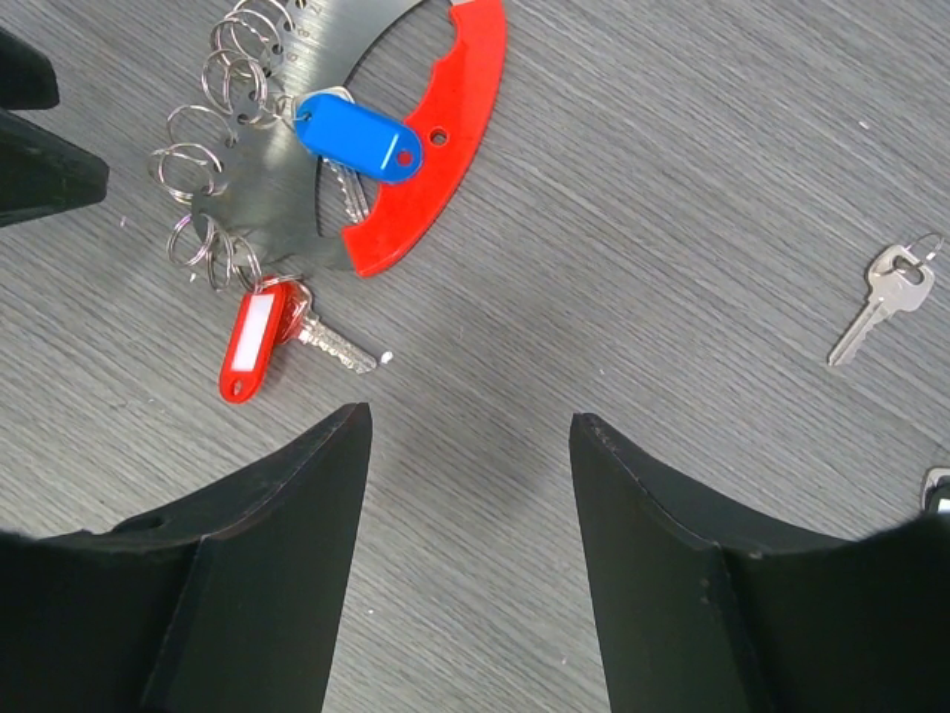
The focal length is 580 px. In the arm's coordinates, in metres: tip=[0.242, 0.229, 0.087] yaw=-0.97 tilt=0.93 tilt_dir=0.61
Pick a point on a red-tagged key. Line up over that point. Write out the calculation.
Red-tagged key: pixel (256, 333)
Spot straight below the gripper: (471, 414)
Gap right in the picture ≈ -0.078 m
Gap up in the picture ≈ 0.028 m
Picture right, in the arm's axes = (cos(yaw), sin(yaw)) = (cos(-0.97), sin(-0.97)) = (0.565, -0.825)
Picture up, in the arm's axes = (-sin(yaw), cos(yaw)) = (0.825, 0.565)
Move = gap right × picture right + gap up × picture up = -0.078 × (0.565, -0.825) + 0.028 × (0.825, 0.565) = (-0.021, 0.080) m
Goal = tip + move = (0.242, 0.229) + (-0.021, 0.080) = (0.221, 0.309) m
Length of the move = √((-0.021)² + 0.080²) = 0.083 m
Lined up before moving (within 0.02 m)? 0.083 ≥ 0.02, so no
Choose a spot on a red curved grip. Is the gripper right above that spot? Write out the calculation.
Red curved grip: pixel (450, 119)
Spot straight below the gripper: (471, 414)
Gap right in the picture ≈ -0.008 m
Gap up in the picture ≈ 0.110 m
Picture right, in the arm's axes = (cos(yaw), sin(yaw)) = (cos(-0.97), sin(-0.97)) = (0.565, -0.825)
Picture up, in the arm's axes = (-sin(yaw), cos(yaw)) = (0.825, 0.565)
Move = gap right × picture right + gap up × picture up = -0.008 × (0.565, -0.825) + 0.110 × (0.825, 0.565) = (0.086, 0.069) m
Goal = tip + move = (0.242, 0.229) + (0.086, 0.069) = (0.328, 0.298) m
Length of the move = √(0.086² + 0.069²) = 0.110 m
Lined up (within 0.02 m)? 0.110 ≥ 0.02, so no
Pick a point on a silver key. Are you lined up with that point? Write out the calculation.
Silver key: pixel (895, 293)
Spot straight below the gripper: (471, 414)
Gap right in the picture ≈ 0.163 m
Gap up in the picture ≈ 0.047 m
Picture right, in the arm's axes = (cos(yaw), sin(yaw)) = (cos(-0.97), sin(-0.97)) = (0.565, -0.825)
Picture up, in the arm's axes = (-sin(yaw), cos(yaw)) = (0.825, 0.565)
Move = gap right × picture right + gap up × picture up = 0.163 × (0.565, -0.825) + 0.047 × (0.825, 0.565) = (0.131, -0.108) m
Goal = tip + move = (0.242, 0.229) + (0.131, -0.108) = (0.373, 0.121) m
Length of the move = √(0.131² + (-0.108)²) = 0.170 m
Lined up (within 0.02 m)? 0.170 ≥ 0.02, so no
